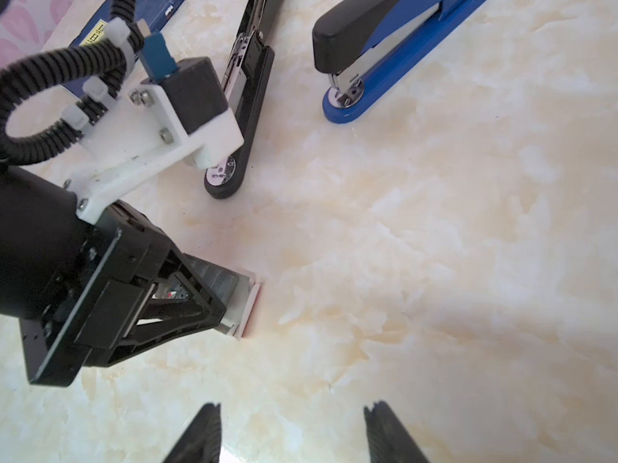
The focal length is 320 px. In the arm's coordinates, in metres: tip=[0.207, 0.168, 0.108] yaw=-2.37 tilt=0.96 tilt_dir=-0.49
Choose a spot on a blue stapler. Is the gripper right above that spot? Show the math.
Blue stapler: pixel (387, 25)
Spot straight below the gripper: (359, 408)
Gap right in the picture ≈ 0.049 m
Gap up in the picture ≈ 0.217 m
Picture right, in the arm's axes = (cos(yaw), sin(yaw)) = (cos(-2.37), sin(-2.37)) = (-0.717, -0.697)
Picture up, in the arm's axes = (-sin(yaw), cos(yaw)) = (0.697, -0.717)
Move = gap right × picture right + gap up × picture up = 0.049 × (-0.717, -0.697) + 0.217 × (0.697, -0.717) = (0.116, -0.190) m
Goal = tip + move = (0.207, 0.168) + (0.116, -0.190) = (0.323, -0.022) m
Distance to move = √(0.116² + (-0.190)²) = 0.223 m
Lined up (within 0.02 m)? 0.223 ≥ 0.02, so no
